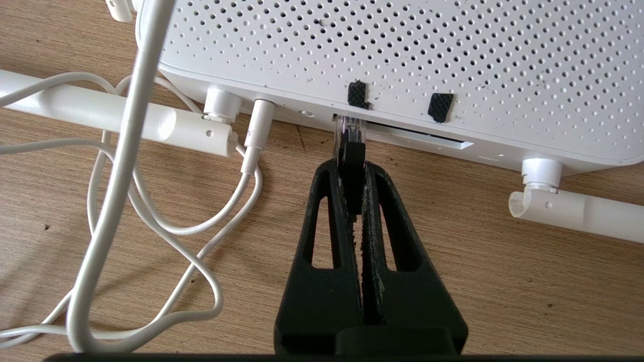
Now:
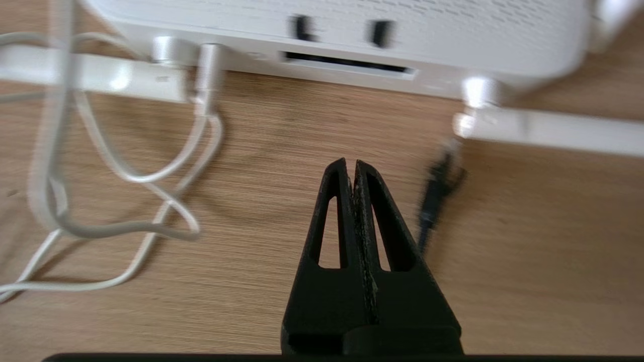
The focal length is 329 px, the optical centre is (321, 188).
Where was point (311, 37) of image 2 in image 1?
[366, 105]
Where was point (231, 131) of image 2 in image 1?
[270, 183]
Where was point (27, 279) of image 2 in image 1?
[50, 322]
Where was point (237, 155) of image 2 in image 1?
[274, 209]
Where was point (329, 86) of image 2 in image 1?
[374, 144]
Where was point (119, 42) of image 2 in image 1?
[166, 85]
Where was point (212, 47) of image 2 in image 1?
[263, 104]
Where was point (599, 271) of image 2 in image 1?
out of view
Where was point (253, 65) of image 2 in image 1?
[300, 119]
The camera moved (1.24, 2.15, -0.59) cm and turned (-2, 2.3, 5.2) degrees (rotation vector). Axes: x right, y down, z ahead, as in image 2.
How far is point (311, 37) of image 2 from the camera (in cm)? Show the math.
Same point in image 1: (366, 105)
Lens distortion: small
With the camera's turn undone = (366, 105) rotated by (2, -2.3, -5.2) degrees = (345, 90)
Parallax in y = 90 - 37 = 53 px
Pixels from centre = 90 - 188 = -98 px
Depth = (focal length * move down - pixels from centre * move ahead) / parallax = (329 * 2.15 - (-98) * (-0.59)) / 53 = (707.35 - 57.82) / 53 = 649.53 / 53 = 12.3 cm
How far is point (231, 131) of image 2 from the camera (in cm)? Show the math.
Same point in image 1: (270, 183)
Lens distortion: small
With the camera's turn undone = (270, 183) rotated by (2, -2.3, -5.2) degrees = (256, 177)
Parallax in y = 177 - 131 = 46 px
Pixels from centre = 177 - 188 = -11 px
Depth = (focal length * move down - pixels from centre * move ahead) / parallax = (329 * 2.15 - (-11) * (-0.59)) / 46 = (707.35 - 6.49) / 46 = 700.86 / 46 = 15.2 cm
